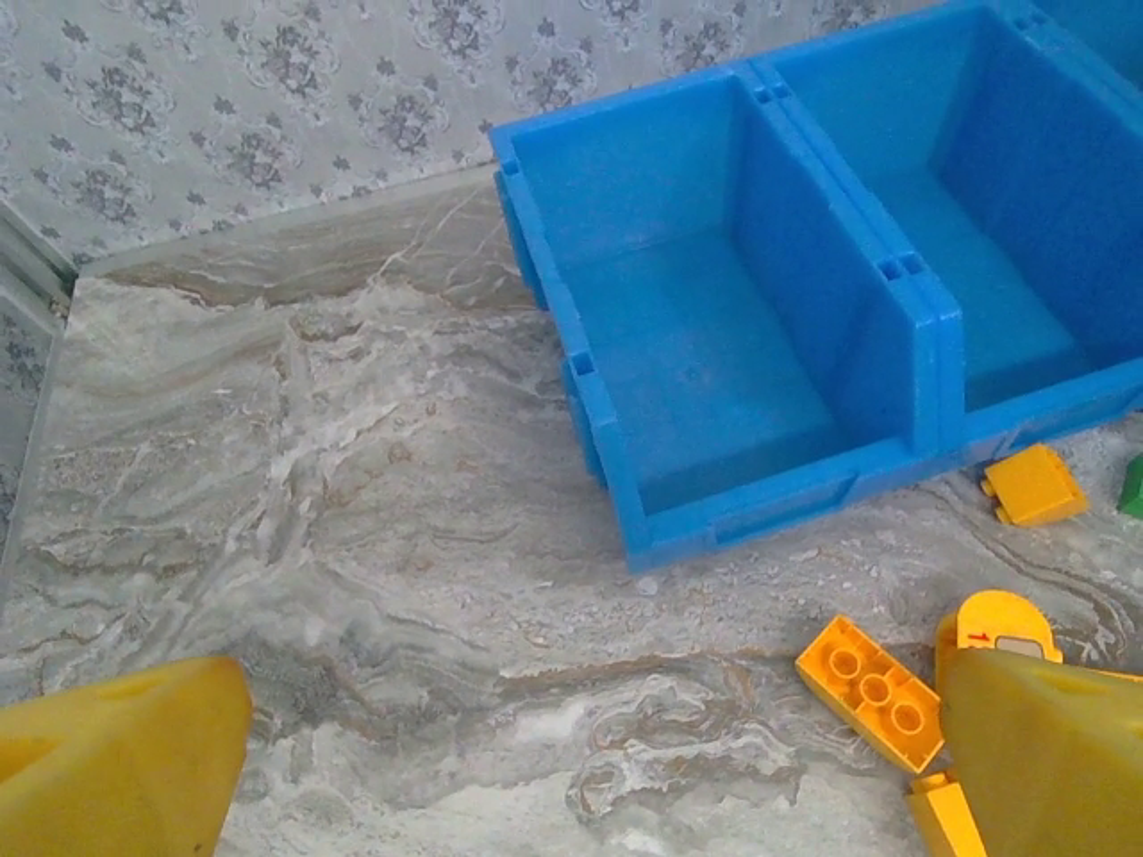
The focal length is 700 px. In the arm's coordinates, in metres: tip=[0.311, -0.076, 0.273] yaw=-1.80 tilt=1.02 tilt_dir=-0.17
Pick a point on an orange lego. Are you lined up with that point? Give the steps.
Orange lego: at (850, 673)
Where the gripper would land if it went straight down: (649, 823)
Error right in the picture: about 0.094 m
Error up in the picture: about 0.058 m
Picture right, in the arm's axes = (cos(yaw), sin(yaw)) = (cos(-1.80), sin(-1.80)) = (-0.227, -0.974)
Picture up, in the arm's axes = (-sin(yaw), cos(yaw)) = (0.974, -0.227)
Move = error right * picture right + error up * picture up = 0.094 * (-0.227, -0.974) + 0.058 * (0.974, -0.227) = (0.035, -0.105) m
Target = tip + move = (0.311, -0.076) + (0.035, -0.105) = (0.346, -0.181) m
Distance to move = sqrt(0.035^2 + (-0.105)^2) = 0.111 m
Lined up (within 0.02 m)? 0.111 >= 0.02, so no
